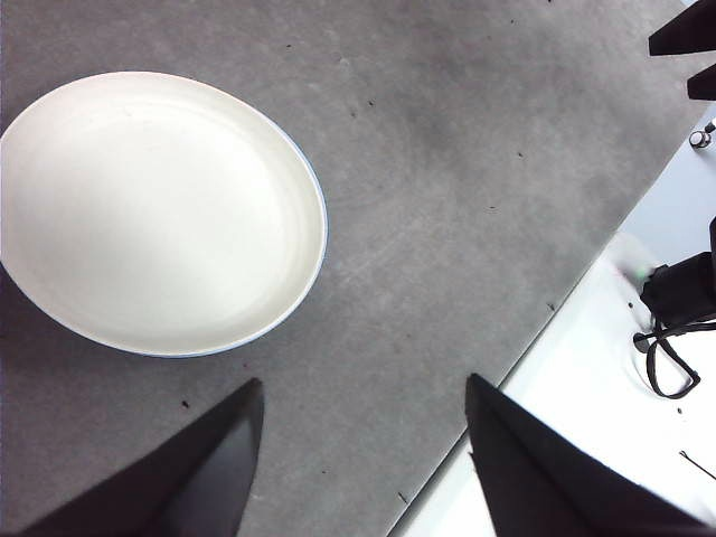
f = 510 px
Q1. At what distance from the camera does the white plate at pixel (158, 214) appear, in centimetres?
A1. 34

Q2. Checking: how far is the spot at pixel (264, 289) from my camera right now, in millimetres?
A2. 355

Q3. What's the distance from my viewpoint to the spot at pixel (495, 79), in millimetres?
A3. 548

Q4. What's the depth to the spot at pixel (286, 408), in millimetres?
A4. 343

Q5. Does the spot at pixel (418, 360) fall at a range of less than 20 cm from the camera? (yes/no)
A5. no

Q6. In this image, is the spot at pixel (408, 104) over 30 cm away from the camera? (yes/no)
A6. yes

